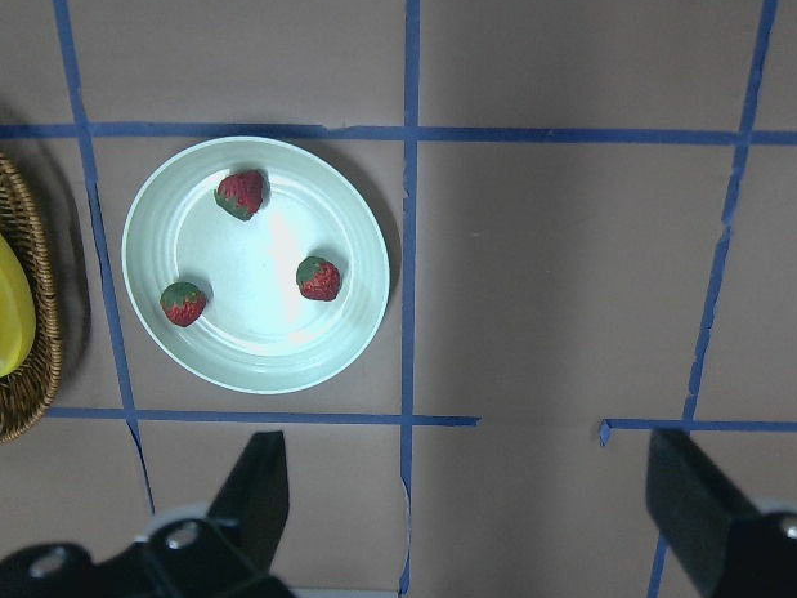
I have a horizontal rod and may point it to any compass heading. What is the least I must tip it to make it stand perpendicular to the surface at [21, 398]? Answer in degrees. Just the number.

50

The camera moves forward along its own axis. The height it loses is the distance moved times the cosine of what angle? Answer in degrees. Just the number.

20

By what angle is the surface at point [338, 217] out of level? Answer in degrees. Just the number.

18

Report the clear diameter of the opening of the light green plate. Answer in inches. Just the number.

7.3

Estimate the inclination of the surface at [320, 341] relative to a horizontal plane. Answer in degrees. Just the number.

20

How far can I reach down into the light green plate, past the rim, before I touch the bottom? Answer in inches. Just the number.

0.8

